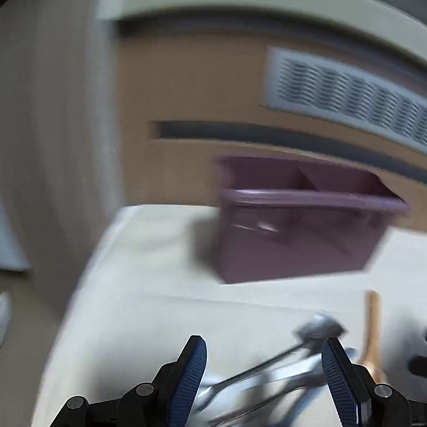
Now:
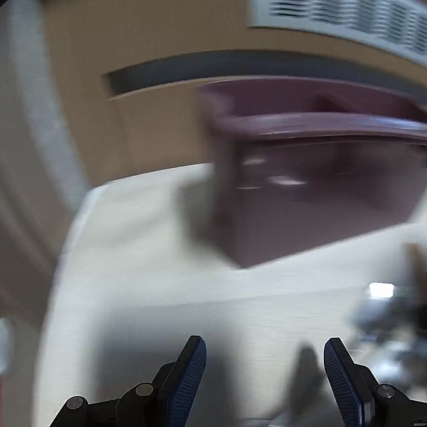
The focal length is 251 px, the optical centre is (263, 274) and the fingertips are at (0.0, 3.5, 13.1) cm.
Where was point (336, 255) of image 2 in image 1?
[296, 285]
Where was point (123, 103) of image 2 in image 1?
[161, 146]
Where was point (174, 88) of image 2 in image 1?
[200, 144]
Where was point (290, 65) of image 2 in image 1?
[289, 140]
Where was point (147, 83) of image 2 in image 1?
[182, 135]
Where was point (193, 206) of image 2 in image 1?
[200, 236]
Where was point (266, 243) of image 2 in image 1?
[245, 269]
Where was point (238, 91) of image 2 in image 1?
[240, 165]
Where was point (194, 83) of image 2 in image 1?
[216, 145]
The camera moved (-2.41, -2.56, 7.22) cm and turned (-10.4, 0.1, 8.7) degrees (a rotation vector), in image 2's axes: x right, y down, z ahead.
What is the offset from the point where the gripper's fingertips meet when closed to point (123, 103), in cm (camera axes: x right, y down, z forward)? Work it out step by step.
Match in image 1: (161, 146)
Lens distortion: too large to triangulate
Depth ≈ 17.9 cm
Right of the camera ≈ -14.1 cm
Down from the camera ≈ -17.2 cm
From the fingertips = (right, down, depth) − fingertips = (-14.1, -17.2, 17.9) − (0.0, 3.5, 13.1) = (-14.1, -20.7, 4.8) cm
If I closed now, would that point be between the fingertips? no
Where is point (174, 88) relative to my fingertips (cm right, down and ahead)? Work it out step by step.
Match in image 1: (200, 144)
Lens distortion: too large to triangulate
Depth ≈ 18.2 cm
Right of the camera ≈ -8.6 cm
Down from the camera ≈ -18.1 cm
From the fingertips = (right, down, depth) − fingertips = (-8.6, -18.1, 18.2) − (0.0, 3.5, 13.1) = (-8.6, -21.6, 5.1) cm
If I closed now, would that point be between the fingertips? no
